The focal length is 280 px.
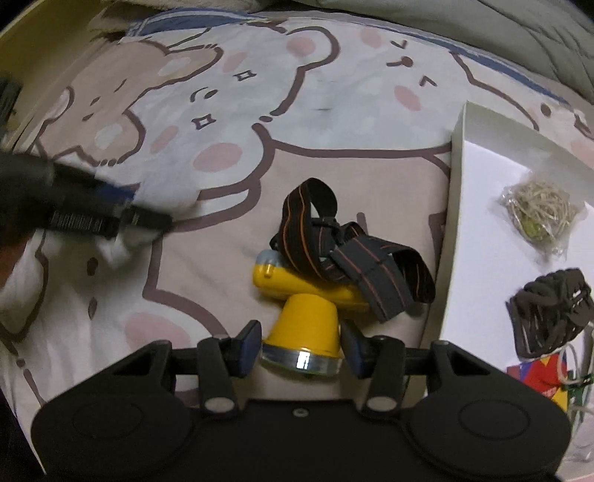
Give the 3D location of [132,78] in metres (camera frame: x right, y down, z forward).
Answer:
(-0.297, -0.313, 0.340)

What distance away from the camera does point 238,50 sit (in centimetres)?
33.2

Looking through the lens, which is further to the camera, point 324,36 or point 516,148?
point 324,36

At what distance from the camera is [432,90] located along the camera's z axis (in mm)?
277

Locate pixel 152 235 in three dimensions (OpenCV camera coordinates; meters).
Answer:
(-0.122, -0.017, 0.200)

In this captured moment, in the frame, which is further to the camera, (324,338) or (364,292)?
(324,338)

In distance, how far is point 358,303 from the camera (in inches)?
6.45

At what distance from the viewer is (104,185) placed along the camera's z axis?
0.182m

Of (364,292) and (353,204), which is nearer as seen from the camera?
(364,292)

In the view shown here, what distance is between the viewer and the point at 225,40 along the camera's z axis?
34.4 centimetres

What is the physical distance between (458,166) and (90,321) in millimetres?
351

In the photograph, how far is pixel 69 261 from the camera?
0.220 m

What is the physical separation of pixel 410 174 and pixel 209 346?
22.3cm

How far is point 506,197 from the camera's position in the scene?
21.2 centimetres

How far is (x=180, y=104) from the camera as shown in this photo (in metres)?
0.304

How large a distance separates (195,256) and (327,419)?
0.618 feet

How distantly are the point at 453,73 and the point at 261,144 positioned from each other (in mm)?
289
